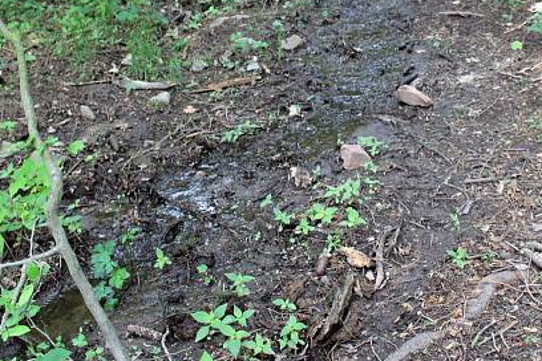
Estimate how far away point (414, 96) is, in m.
4.87
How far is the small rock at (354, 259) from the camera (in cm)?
351.1
